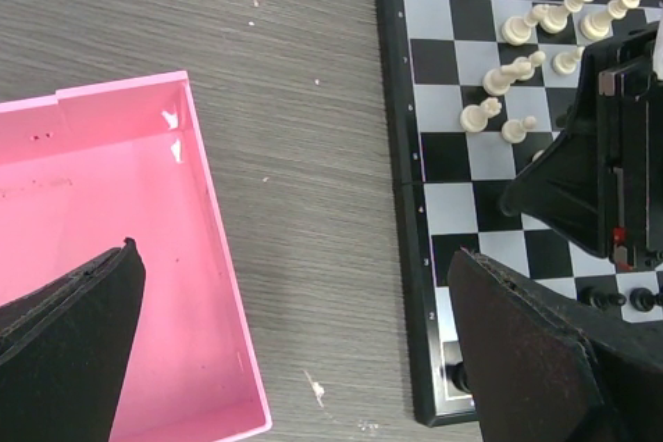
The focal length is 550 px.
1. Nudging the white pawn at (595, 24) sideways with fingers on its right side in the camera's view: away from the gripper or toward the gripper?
toward the gripper
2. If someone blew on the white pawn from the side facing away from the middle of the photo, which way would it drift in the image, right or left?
left
